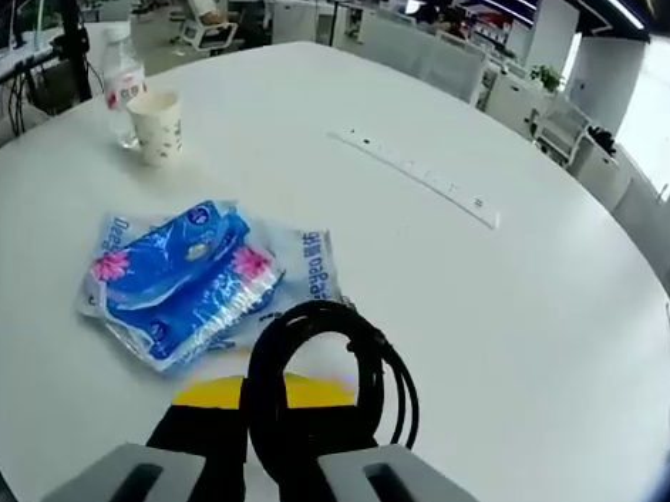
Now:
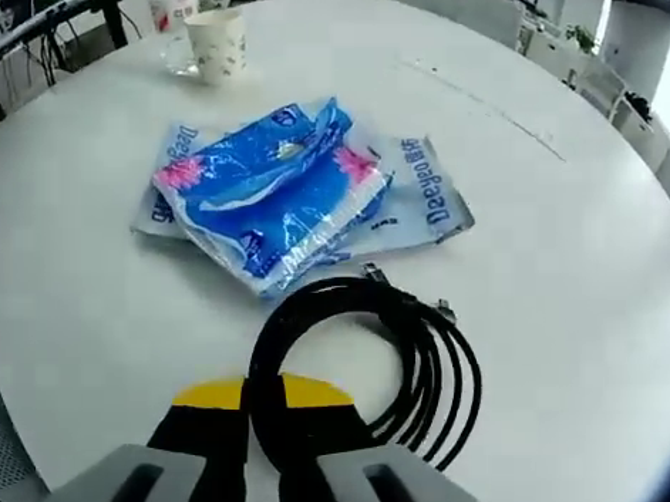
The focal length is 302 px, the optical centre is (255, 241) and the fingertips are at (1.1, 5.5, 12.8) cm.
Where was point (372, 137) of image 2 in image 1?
[271, 237]
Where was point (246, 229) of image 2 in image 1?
[155, 319]
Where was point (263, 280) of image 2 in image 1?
[164, 361]
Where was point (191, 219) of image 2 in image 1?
[110, 314]
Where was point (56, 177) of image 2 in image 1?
[15, 247]
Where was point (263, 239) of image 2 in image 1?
[168, 327]
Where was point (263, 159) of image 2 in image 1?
[175, 259]
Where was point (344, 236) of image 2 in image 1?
[233, 327]
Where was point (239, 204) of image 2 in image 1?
[146, 305]
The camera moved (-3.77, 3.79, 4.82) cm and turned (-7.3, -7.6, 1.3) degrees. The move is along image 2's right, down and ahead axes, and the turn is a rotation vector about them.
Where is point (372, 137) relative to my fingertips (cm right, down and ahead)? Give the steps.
Same point in image 1: (271, 237)
Lens distortion: too large to triangulate
Estimated depth ≈ 21.9 cm
Right of the camera ≈ 9.4 cm
Down from the camera ≈ -8.4 cm
Offset = (right, down, depth) - fingertips = (9.4, -8.4, 21.9) - (1.1, 5.5, 12.8) = (8.3, -13.9, 9.1) cm
Would closing now pinch that exact spot? no
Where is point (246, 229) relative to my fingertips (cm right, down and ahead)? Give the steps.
Same point in image 1: (155, 319)
Lens distortion: too large to triangulate
Estimated depth ≈ 15.8 cm
Right of the camera = (x - centre x) × depth / focal length = (246 - 255) × 15.8 / 302 = -0.5 cm
Down from the camera = (y - centre y) × depth / focal length = (229 - 241) × 15.8 / 302 = -0.6 cm
Offset = (right, down, depth) - fingertips = (-0.5, -0.6, 15.8) - (1.1, 5.5, 12.8) = (-1.6, -6.1, 3.0) cm
Would closing now pinch that exact spot? no
